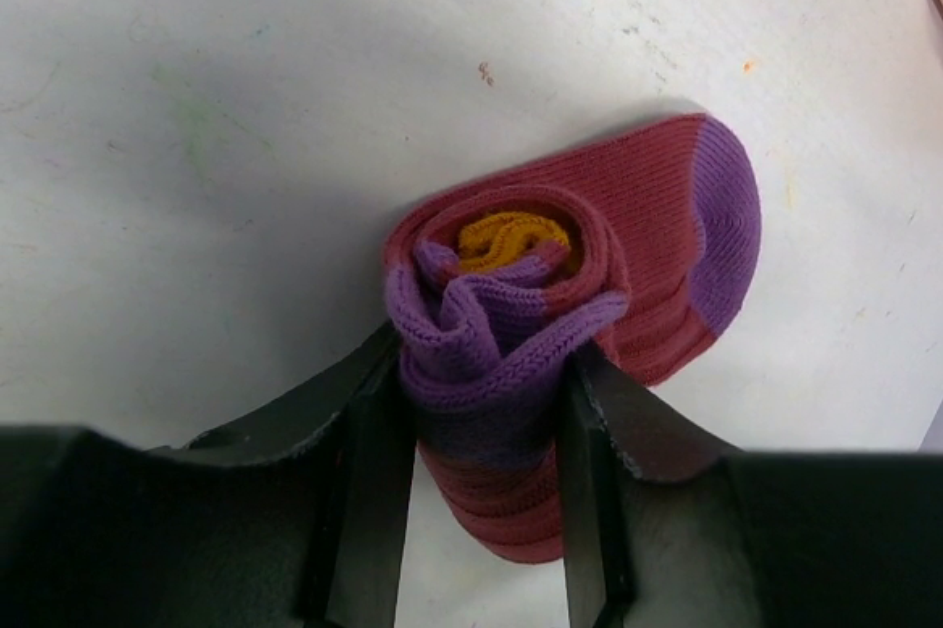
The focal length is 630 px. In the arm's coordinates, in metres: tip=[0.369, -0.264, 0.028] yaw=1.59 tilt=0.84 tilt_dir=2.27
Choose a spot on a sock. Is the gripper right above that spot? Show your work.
Sock: at (654, 205)
Where the gripper would land: (446, 298)
Offset right in the picture ~ 0.055 m
Offset up in the picture ~ 0.019 m
Picture right, in the arm's axes = (cos(yaw), sin(yaw)) = (cos(1.59), sin(1.59)) = (-0.019, 1.000)
Picture up, in the arm's axes = (-sin(yaw), cos(yaw)) = (-1.000, -0.019)
Move = offset right * picture right + offset up * picture up = 0.055 * (-0.019, 1.000) + 0.019 * (-1.000, -0.019) = (-0.020, 0.055) m
New position = tip + move = (0.369, -0.264) + (-0.020, 0.055) = (0.349, -0.209) m
Length of the move = sqrt((-0.020)**2 + 0.055**2) = 0.059 m
Lined up (within 0.02 m)? 0.059 >= 0.02, so no
